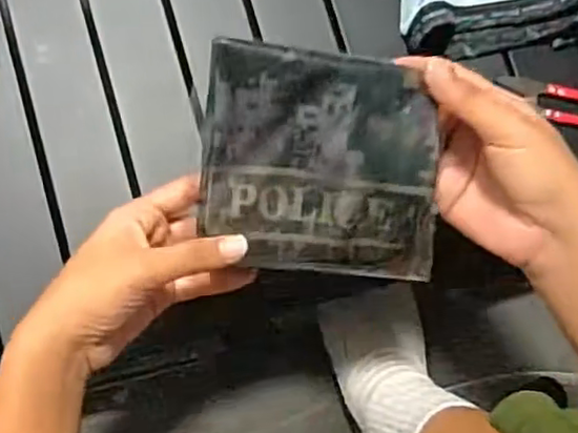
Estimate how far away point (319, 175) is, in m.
0.344
